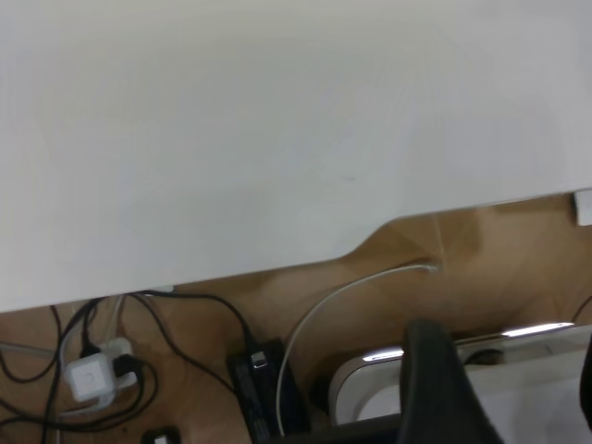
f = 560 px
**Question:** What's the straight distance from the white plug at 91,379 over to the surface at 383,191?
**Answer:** 90.0 cm

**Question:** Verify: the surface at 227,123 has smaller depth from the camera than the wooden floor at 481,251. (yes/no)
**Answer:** yes

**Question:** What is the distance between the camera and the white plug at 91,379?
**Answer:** 113.1 cm

